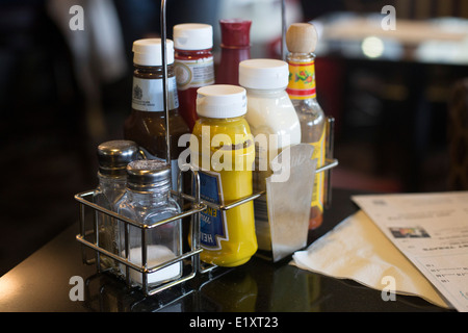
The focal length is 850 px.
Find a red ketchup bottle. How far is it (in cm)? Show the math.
Pixel: (192, 65)
Edges: (190, 131), (195, 23)
Size in the image = √((195 - 190)² + (131 - 23)²) = 108 px
True size ≈ 9.6 cm
Depth = focal length × true size / size in the image = 850 × 9.6 / 108 = 75.6 cm
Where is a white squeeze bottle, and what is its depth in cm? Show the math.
Pixel: (268, 126)
Edges: (266, 249), (268, 59)
Size in the image = √((268 - 266)² + (249 - 59)²) = 190 px
True size ≈ 16.4 cm
Depth = focal length × true size / size in the image = 850 × 16.4 / 190 = 73.4 cm
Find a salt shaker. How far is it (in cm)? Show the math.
Pixel: (111, 191)
Edges: (103, 269), (117, 141)
Size in the image = √((117 - 103)² + (269 - 141)²) = 129 px
True size ≈ 10.8 cm
Depth = focal length × true size / size in the image = 850 × 10.8 / 129 = 71.2 cm
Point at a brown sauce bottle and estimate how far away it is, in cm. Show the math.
Pixel: (154, 104)
Edges: (148, 39), (173, 188)
Size in the image = √((173 - 148)² + (188 - 39)²) = 151 px
True size ≈ 13.2 cm
Depth = focal length × true size / size in the image = 850 × 13.2 / 151 = 74.3 cm
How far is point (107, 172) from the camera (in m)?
0.711
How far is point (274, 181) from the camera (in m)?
0.735
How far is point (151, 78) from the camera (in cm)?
73.0
